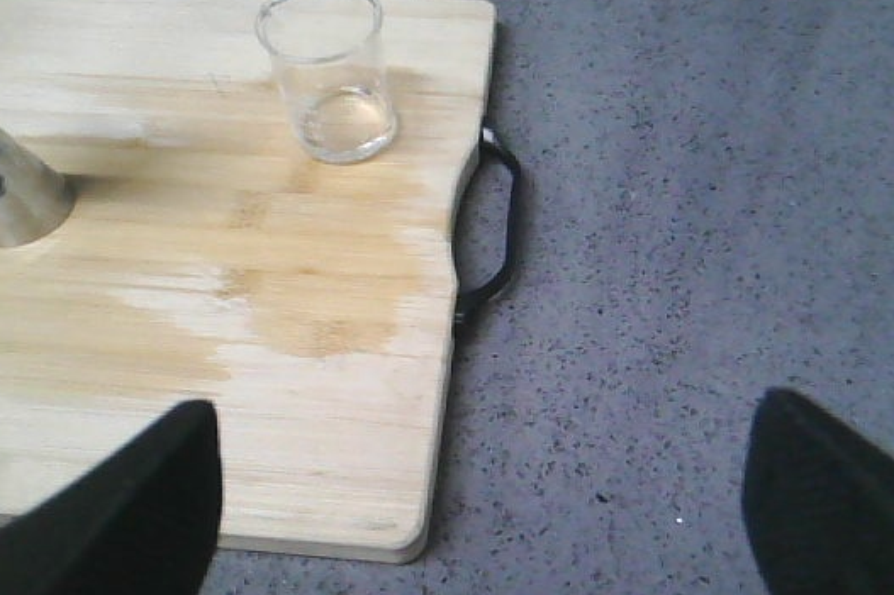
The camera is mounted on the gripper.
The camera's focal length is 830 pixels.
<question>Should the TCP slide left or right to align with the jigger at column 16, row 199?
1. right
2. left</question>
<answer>2</answer>
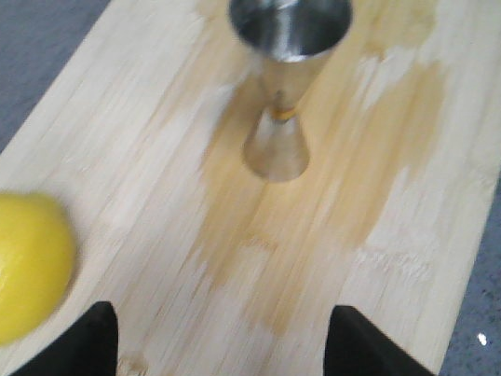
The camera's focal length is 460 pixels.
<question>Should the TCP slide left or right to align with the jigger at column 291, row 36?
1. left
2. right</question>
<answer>2</answer>
